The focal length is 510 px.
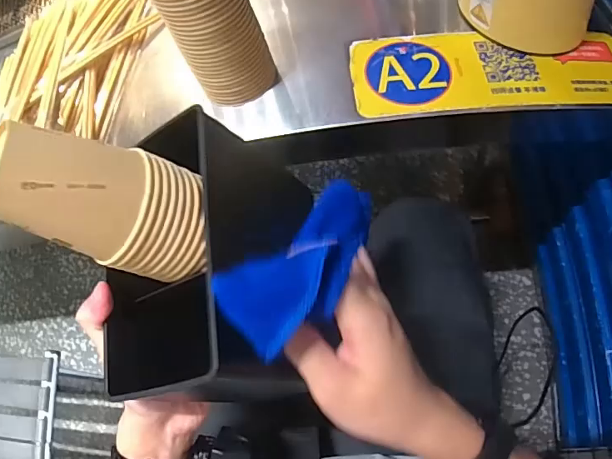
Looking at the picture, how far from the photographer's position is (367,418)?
0.277 metres

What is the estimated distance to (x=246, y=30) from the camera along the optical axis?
42.8 cm

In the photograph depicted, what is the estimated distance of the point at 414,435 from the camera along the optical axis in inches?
11.02

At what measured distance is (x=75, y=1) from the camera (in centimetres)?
56.9

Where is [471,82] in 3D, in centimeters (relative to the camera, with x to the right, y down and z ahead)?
(15.8, -14.4, 46.1)

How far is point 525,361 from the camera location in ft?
3.272

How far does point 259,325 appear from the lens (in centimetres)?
25.6

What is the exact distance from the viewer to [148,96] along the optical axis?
2.995 ft

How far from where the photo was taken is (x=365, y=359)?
274 millimetres

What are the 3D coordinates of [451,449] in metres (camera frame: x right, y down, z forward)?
(0.092, 0.133, 0.287)

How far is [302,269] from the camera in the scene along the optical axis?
257 millimetres
